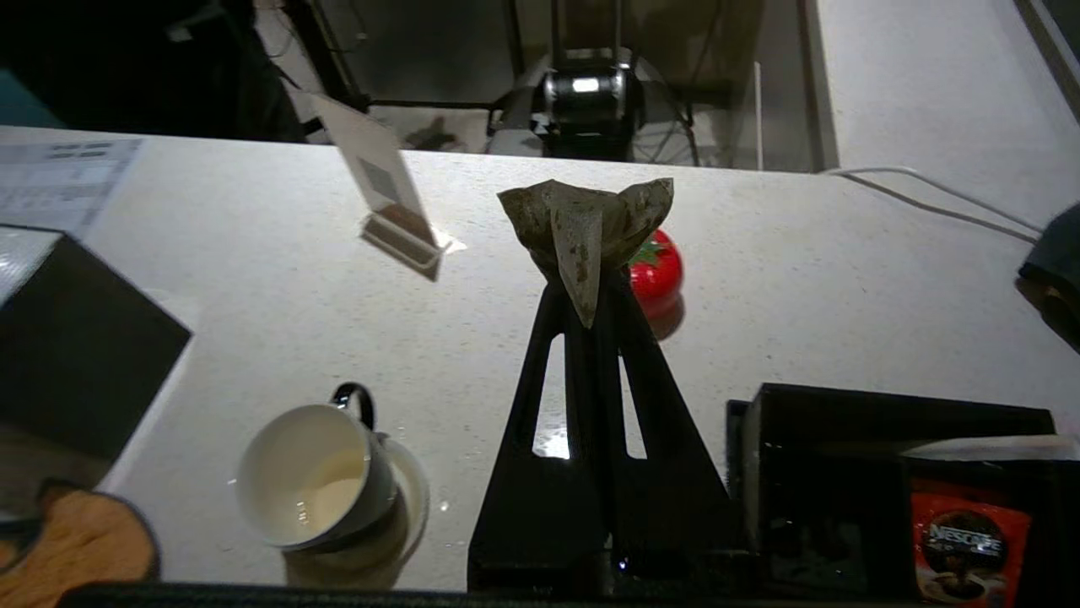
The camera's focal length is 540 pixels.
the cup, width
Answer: About 0.094 metres.
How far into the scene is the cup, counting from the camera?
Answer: About 0.408 metres.
